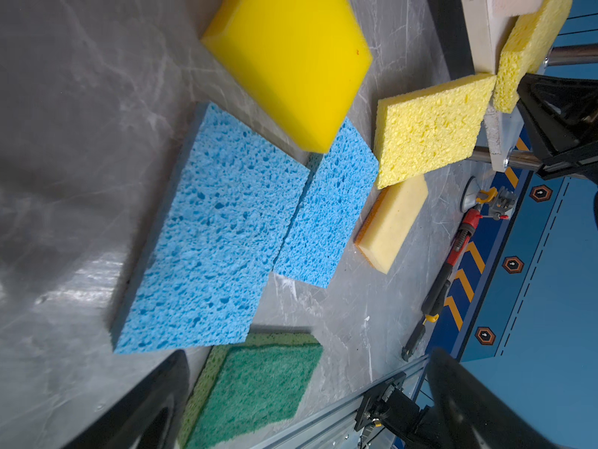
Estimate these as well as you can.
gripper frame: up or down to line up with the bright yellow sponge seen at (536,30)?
up
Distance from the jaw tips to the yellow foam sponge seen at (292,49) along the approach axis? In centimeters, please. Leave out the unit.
8.6
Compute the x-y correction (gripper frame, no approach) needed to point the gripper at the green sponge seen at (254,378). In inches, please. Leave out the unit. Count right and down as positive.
-1.5, 3.7
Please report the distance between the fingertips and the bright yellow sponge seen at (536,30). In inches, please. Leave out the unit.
11.9
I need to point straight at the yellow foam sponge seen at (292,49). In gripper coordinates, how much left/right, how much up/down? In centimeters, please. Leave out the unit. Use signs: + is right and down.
-0.6, -10.3
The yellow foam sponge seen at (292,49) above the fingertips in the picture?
yes
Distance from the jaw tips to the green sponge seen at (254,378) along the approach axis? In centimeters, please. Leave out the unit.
5.8
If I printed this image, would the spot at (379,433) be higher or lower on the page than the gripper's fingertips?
lower
